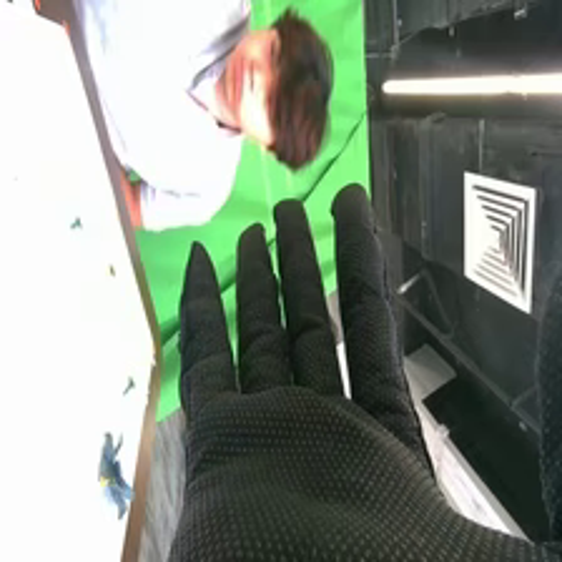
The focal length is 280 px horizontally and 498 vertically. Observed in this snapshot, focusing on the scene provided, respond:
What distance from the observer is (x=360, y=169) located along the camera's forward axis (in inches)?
61.38

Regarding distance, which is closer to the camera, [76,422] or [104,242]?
[76,422]

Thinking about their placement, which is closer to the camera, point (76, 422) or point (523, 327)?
point (76, 422)

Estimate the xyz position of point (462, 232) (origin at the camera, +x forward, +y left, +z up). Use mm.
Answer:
(2028, -1289, 190)

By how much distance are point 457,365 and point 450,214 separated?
50.29 inches

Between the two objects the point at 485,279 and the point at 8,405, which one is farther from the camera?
the point at 485,279

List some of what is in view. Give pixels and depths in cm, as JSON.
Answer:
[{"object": "bluish flower", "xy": [114, 475], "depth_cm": 27.3}]

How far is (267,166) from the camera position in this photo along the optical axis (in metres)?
1.374

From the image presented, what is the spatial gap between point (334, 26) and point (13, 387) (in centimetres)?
143.4

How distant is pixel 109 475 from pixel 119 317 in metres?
0.139

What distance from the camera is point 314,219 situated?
1528 mm

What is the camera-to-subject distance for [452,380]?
9.695 ft

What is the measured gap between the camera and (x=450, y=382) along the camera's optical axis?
2.952 metres

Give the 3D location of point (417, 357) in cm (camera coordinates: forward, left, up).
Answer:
(318.4, -150.9, -49.9)

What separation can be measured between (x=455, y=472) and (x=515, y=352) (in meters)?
0.855

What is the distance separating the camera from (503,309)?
212.0 centimetres

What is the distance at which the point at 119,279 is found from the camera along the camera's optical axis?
1.315 ft

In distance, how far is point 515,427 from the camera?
250.8cm
